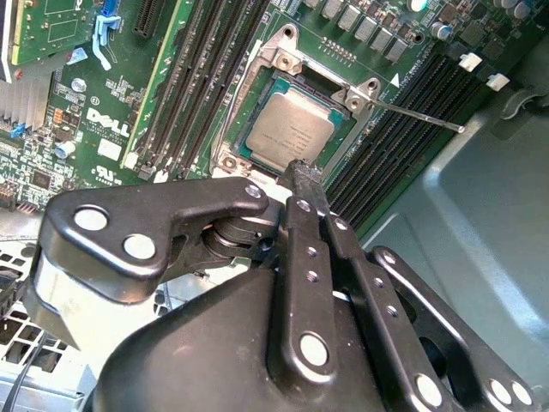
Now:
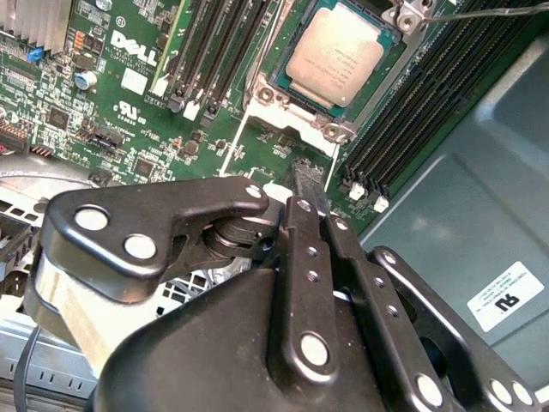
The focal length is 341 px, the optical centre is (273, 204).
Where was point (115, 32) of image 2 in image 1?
[90, 109]
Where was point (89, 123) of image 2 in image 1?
[70, 183]
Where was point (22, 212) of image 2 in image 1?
[10, 257]
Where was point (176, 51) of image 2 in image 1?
[145, 129]
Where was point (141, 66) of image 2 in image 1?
[115, 137]
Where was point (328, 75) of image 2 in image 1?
[284, 147]
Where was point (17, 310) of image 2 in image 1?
[3, 357]
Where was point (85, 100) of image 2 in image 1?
[65, 165]
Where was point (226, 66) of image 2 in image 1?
[193, 137]
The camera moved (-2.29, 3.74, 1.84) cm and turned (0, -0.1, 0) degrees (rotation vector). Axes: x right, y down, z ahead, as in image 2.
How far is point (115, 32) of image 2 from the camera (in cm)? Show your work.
Same point in image 1: (90, 109)
Lens distortion: small
Without the rotation = (90, 109) rotated by (0, 0.1, 0) degrees = (91, 109)
Disparity in y = 109 - 32 = 77 px
Pixels from centre = 109 - 204 = -95 px
Depth = (focal length × move down - pixels from centre × move ahead) / disparity = (341 × 3.74 - (-95) × 1.84) / 77 = (1275.34 - (-174.8)) / 77 = 1450.14 / 77 = 18.8 cm
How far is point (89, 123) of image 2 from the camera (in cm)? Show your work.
Same point in image 1: (70, 183)
Lens distortion: small
Without the rotation = (70, 183) rotated by (0, 0.1, 0) degrees = (71, 183)
Disparity in y = 183 - 123 = 60 px
Pixels from centre = 183 - 204 = -21 px
Depth = (focal length × move down - pixels from centre × move ahead) / disparity = (341 × 3.74 - (-21) × 1.84) / 60 = (1275.34 - (-38.64)) / 60 = 1313.98 / 60 = 21.9 cm
